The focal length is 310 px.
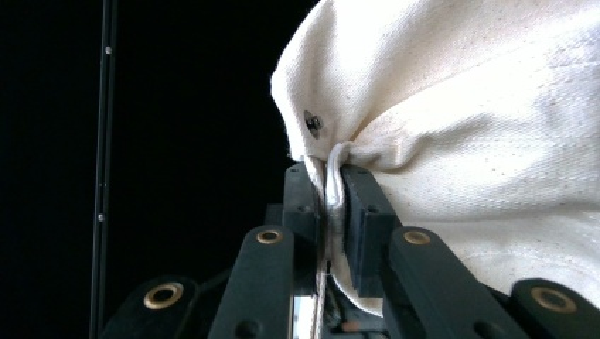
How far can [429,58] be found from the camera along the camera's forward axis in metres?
0.16

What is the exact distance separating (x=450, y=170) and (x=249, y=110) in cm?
110.0

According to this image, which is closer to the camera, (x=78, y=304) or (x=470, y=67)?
(x=470, y=67)

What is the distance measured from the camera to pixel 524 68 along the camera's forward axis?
14.9cm

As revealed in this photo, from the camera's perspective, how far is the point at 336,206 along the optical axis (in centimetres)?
9.6

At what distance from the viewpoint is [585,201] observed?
0.15 meters

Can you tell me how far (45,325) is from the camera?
0.94 meters

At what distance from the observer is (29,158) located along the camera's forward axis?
2.835ft

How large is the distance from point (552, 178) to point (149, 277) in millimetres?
1209

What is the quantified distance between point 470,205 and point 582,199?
2.01 inches

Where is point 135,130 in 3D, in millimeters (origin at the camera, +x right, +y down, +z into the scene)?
(-537, -126, 1002)

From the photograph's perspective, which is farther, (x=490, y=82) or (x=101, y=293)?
(x=101, y=293)

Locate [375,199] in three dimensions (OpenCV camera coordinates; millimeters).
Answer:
(21, 9, 87)

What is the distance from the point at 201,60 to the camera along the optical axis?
42.81 inches

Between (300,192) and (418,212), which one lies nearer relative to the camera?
(300,192)

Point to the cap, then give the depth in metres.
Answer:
(460, 127), 0.158 metres

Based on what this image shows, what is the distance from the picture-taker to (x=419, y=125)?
16.1cm

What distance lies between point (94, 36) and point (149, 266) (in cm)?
76.8
